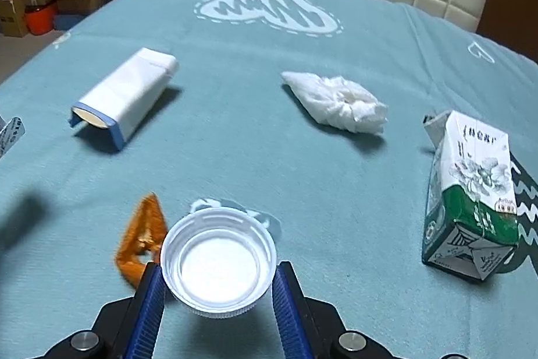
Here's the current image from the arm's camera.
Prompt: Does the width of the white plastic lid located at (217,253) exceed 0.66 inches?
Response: yes

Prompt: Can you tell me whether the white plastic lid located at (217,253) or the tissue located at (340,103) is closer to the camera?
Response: white plastic lid

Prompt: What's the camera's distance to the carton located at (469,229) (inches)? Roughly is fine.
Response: 6

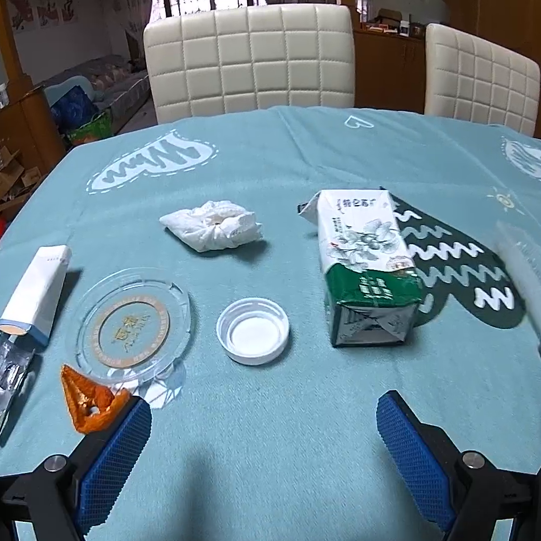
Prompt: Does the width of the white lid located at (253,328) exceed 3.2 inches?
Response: no

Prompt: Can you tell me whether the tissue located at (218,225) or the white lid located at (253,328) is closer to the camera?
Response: white lid

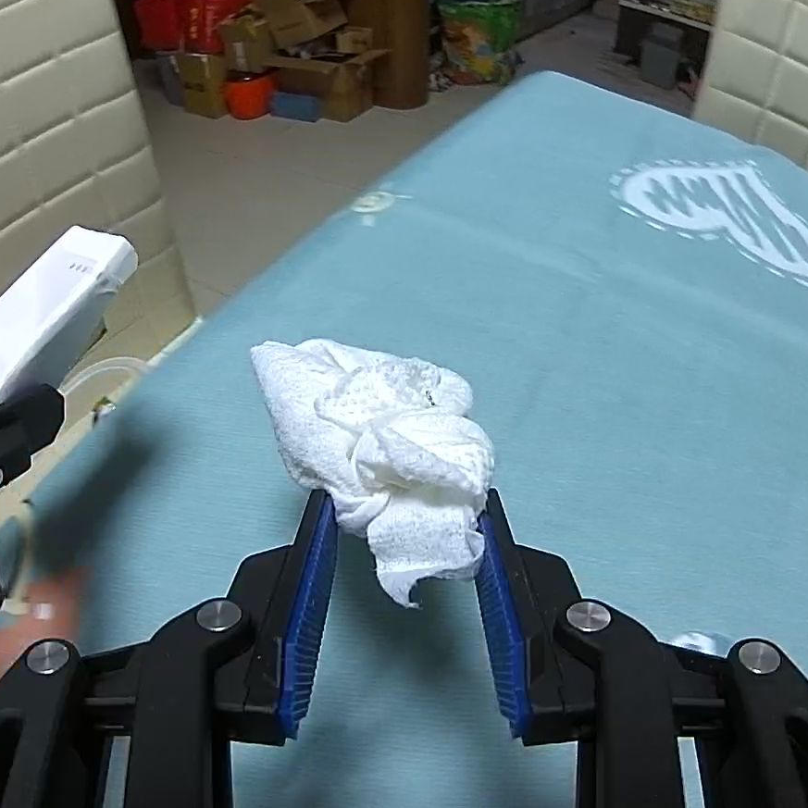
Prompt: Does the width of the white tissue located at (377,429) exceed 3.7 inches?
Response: no

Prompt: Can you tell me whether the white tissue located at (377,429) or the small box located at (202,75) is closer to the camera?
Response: white tissue

